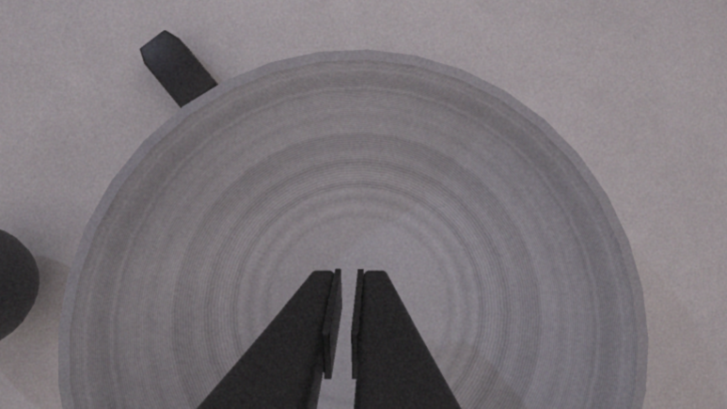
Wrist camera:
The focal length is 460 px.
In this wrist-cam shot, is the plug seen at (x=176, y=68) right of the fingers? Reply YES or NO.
NO
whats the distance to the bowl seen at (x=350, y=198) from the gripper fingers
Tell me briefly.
4.0 centimeters in a straight line.
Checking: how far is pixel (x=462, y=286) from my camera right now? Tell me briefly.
Around 16.9 centimeters.
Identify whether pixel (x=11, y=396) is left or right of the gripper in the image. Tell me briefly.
Left!
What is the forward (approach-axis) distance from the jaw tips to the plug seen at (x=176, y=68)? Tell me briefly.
That'd be 4.6 centimeters.
